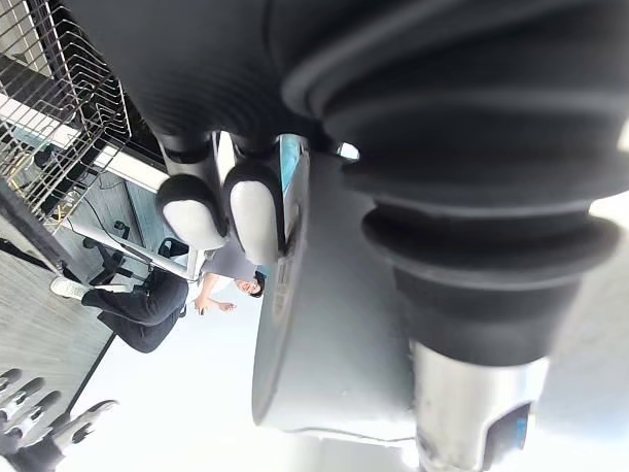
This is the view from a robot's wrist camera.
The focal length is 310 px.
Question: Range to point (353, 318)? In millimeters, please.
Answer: The camera is 91 mm from point (353, 318).

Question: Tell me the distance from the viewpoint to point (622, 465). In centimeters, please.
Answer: Depth: 10.4 cm.

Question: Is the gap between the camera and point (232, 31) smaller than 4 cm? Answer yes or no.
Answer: No

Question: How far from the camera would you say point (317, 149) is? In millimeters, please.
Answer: Close to 98 mm.

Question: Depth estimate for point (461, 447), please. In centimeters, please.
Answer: That's 7.4 cm.

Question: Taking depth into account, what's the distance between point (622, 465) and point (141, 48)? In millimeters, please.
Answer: roughly 197 mm

